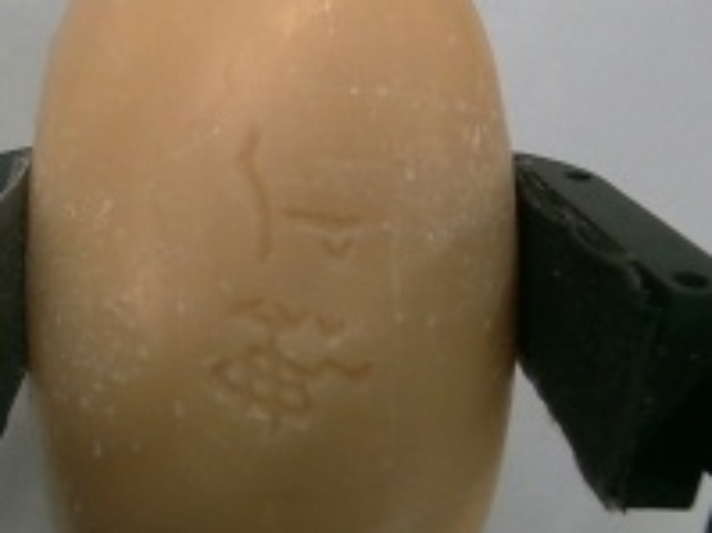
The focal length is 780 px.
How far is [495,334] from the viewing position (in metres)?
0.091

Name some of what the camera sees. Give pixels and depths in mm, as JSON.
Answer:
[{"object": "tan soap bar", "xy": [273, 266], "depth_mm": 75}]

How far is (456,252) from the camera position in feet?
0.277

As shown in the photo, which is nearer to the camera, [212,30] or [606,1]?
[212,30]

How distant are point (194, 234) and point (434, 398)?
30 mm

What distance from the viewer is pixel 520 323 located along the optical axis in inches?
3.91

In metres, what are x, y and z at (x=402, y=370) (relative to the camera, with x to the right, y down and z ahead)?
(0.004, 0.010, 0.081)

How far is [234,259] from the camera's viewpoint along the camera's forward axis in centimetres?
7.4

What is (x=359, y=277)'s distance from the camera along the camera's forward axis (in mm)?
78

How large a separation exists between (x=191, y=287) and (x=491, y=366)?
3.6 centimetres

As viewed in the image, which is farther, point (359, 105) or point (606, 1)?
point (606, 1)

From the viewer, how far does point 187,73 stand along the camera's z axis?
7.4 centimetres

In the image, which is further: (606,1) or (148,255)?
(606,1)

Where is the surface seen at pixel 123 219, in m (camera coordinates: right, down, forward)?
(-0.023, -0.005, 0.074)

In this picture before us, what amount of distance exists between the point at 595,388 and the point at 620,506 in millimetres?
12

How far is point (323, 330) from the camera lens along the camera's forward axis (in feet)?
0.253

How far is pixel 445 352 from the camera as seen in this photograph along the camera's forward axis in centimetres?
8.4

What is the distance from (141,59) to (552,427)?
0.346 feet
